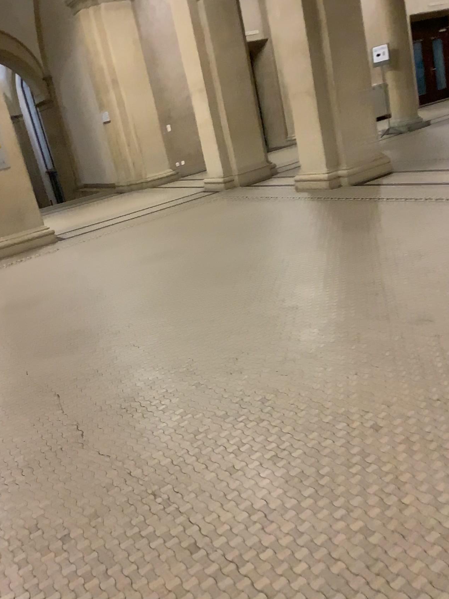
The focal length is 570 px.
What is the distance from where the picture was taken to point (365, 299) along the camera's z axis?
3.59 metres

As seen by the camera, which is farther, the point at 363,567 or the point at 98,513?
the point at 98,513

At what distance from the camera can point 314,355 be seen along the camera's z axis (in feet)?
9.86

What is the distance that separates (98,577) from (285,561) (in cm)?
61

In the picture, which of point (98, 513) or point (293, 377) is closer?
point (98, 513)

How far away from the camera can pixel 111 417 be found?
2.84 metres

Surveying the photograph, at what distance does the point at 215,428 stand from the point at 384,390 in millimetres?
766

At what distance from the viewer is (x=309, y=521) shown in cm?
189

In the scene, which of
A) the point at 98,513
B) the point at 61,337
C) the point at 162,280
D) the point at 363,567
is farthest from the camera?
the point at 162,280

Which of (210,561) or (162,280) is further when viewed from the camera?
(162,280)

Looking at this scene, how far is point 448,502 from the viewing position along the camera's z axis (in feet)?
6.03

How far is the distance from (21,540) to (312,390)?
136cm

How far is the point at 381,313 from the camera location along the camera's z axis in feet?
11.0

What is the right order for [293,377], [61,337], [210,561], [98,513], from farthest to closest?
[61,337] > [293,377] > [98,513] > [210,561]

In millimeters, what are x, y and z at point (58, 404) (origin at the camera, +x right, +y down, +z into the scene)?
(-912, 573, 3126)

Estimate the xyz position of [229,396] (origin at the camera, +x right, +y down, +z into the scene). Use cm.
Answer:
(2, 47, 280)

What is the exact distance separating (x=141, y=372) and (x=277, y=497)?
1455mm

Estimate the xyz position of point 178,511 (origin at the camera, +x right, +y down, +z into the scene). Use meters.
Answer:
(-0.17, 0.76, 2.07)

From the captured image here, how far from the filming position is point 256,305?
12.9 feet

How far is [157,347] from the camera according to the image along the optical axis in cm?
358

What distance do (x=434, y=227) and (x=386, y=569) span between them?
3528 mm

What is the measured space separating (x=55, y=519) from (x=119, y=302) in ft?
8.55

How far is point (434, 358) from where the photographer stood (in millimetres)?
2711
